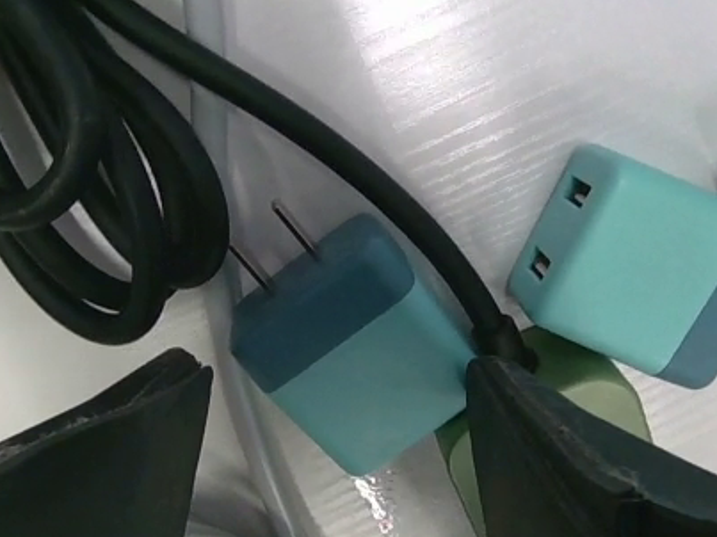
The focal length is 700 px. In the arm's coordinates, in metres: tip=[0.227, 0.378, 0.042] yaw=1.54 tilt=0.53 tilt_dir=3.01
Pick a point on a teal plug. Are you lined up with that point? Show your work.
Teal plug: at (353, 347)
Going straight down, the gripper lands at: (334, 358)
Gap right in the picture ≈ 0.004 m
Gap up in the picture ≈ 0.003 m
Picture right, in the arm's axes = (cos(yaw), sin(yaw)) = (cos(1.54), sin(1.54)) = (0.031, 1.000)
Picture up, in the arm's axes = (-sin(yaw), cos(yaw)) = (-1.000, 0.031)
Move = gap right × picture right + gap up × picture up = 0.004 × (0.031, 1.000) + 0.003 × (-1.000, 0.031) = (-0.003, 0.004) m
Goal = tip + move = (0.227, 0.378) + (-0.003, 0.004) = (0.224, 0.382) m
Length of the move = √((-0.003)² + 0.004²) = 0.005 m
Lined up (within 0.02 m)? 0.005 < 0.02, so yes
